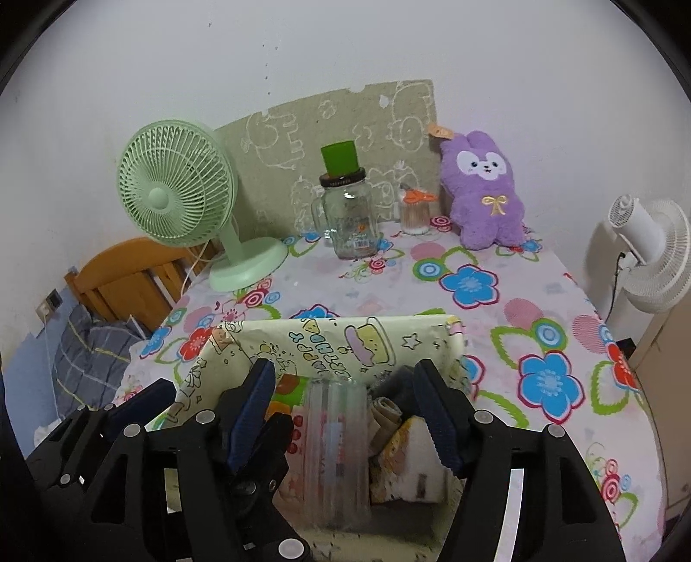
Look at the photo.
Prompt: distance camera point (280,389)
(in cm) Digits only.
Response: 20.8

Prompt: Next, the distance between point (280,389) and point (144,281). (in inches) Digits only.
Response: 29.8

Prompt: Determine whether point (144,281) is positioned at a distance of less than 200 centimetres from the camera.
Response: Yep

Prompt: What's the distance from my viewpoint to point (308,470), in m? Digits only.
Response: 0.144

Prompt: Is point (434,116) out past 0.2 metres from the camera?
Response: Yep

